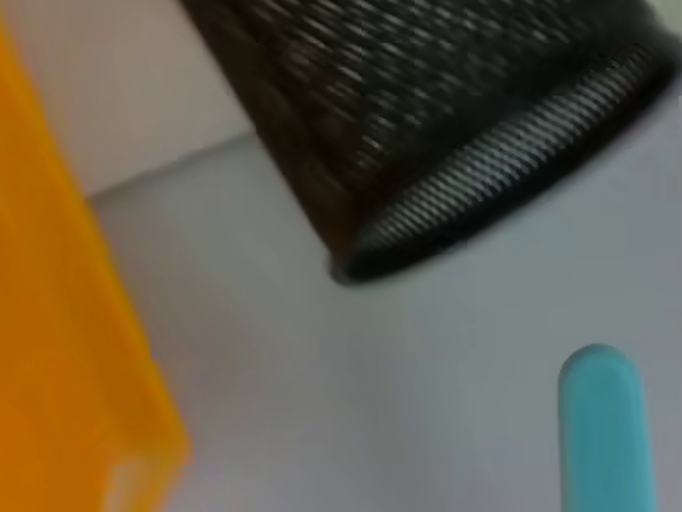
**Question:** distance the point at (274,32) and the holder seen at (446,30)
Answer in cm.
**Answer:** That's roughly 3.1 cm.

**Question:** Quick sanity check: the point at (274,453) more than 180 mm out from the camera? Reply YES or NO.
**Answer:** YES

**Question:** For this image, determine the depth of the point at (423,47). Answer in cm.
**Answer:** Roughly 16.7 cm from the viewpoint.

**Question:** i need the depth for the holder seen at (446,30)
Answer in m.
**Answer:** It's about 0.167 m away.

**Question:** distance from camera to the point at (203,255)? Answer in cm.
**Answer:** 37.9 cm.

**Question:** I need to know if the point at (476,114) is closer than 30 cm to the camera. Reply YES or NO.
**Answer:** YES

